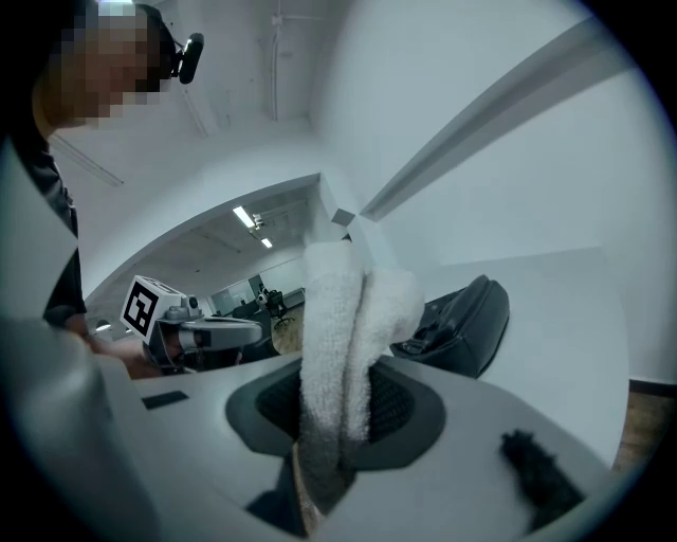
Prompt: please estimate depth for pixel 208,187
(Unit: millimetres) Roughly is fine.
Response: Around 1336 mm

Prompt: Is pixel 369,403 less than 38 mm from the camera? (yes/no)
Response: No

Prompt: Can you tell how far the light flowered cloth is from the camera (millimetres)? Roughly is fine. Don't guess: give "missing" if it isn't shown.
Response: missing

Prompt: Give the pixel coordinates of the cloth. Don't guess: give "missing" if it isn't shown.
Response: 340,308

